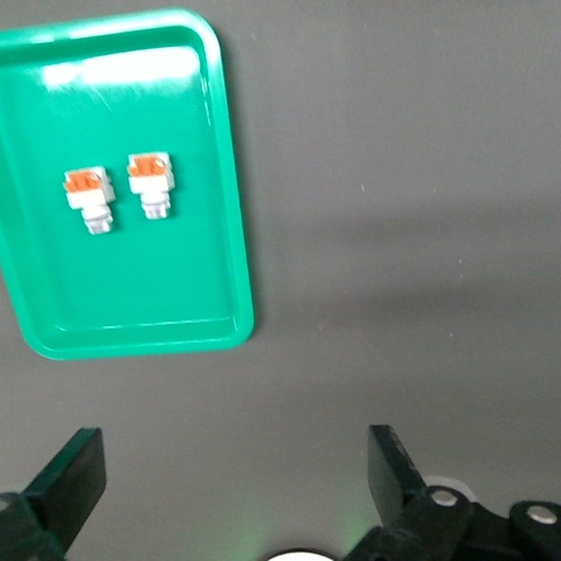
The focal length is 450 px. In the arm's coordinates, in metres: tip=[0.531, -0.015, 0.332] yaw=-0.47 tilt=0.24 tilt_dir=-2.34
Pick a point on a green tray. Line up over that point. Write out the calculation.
Green tray: at (228, 209)
Going straight down, the gripper lands at: (278, 244)
Offset right in the picture ≈ -0.048 m
Offset up in the picture ≈ 0.042 m
Picture right, in the arm's axes = (cos(yaw), sin(yaw)) = (cos(-0.47), sin(-0.47)) = (0.892, -0.453)
Picture up, in the arm's axes = (-sin(yaw), cos(yaw)) = (0.453, 0.892)
Move = offset right × picture right + offset up × picture up = -0.048 × (0.892, -0.453) + 0.042 × (0.453, 0.892) = (-0.024, 0.059) m
Goal = tip + move = (0.531, -0.015) + (-0.024, 0.059) = (0.507, 0.044) m
Distance to move = √((-0.024)² + 0.059²) = 0.064 m
Lined up to begin with (within 0.02 m)? 0.064 ≥ 0.02, so no
